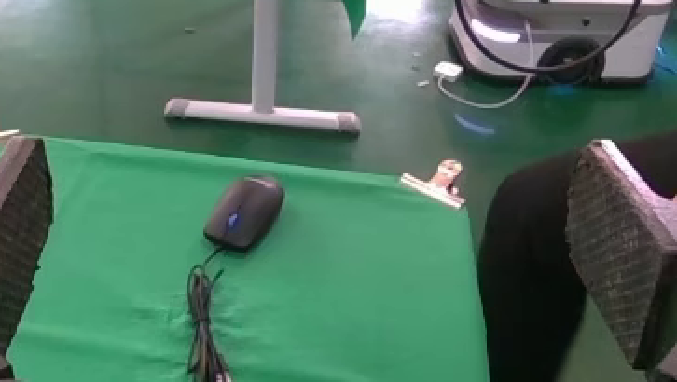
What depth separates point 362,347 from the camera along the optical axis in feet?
2.640

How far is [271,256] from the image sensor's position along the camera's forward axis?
888 mm

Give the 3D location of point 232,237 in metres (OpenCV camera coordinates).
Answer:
(-0.118, 0.050, 0.885)

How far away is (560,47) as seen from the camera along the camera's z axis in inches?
104.21

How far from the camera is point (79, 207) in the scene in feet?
2.988

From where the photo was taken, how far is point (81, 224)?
0.889 metres

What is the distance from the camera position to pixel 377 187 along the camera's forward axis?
100.3 cm

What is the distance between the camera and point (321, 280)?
86.7 centimetres

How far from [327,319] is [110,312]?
0.215m

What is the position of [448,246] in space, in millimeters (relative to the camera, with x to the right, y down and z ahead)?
(120, 61, 933)

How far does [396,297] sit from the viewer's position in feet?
2.824

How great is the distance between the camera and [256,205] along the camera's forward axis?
0.915 metres

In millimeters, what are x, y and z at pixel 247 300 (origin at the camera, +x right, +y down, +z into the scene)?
(-95, 111, 833)
